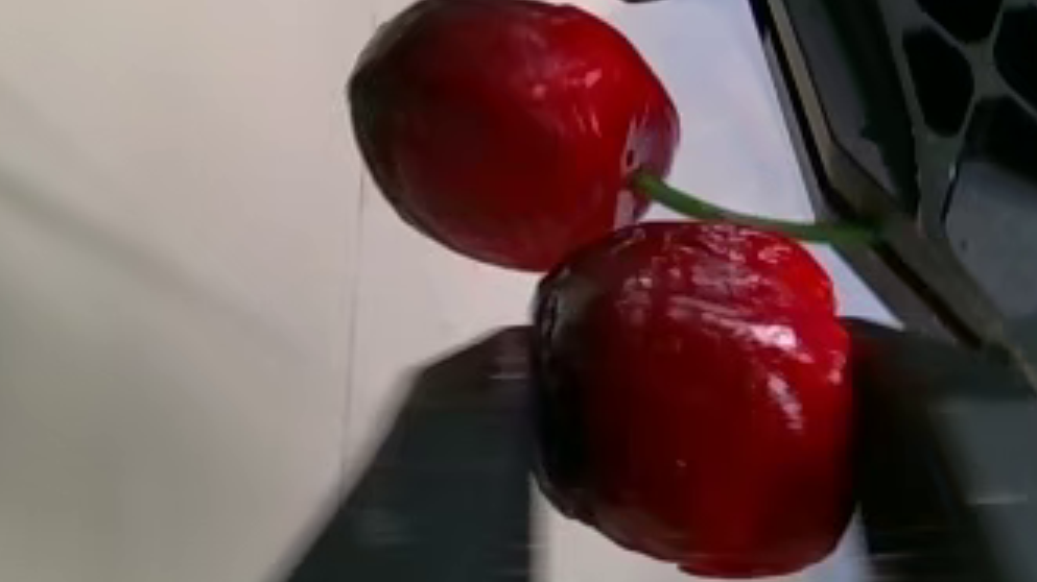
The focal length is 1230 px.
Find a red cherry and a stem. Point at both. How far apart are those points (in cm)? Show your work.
Red cherry: pixel (690, 339), depth ≈ 8.9 cm
Stem: pixel (844, 233), depth ≈ 11.4 cm
Gap across the image ≈ 1.9 cm
Depth gap = 11.4 − 8.9 = 2.5 cm
Distance = √(gap across the image² + depth gap²) = √(1.9² + 2.5²) = 3.1 cm
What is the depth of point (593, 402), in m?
0.091
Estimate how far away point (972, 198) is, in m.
0.106
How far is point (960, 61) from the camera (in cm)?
10.9
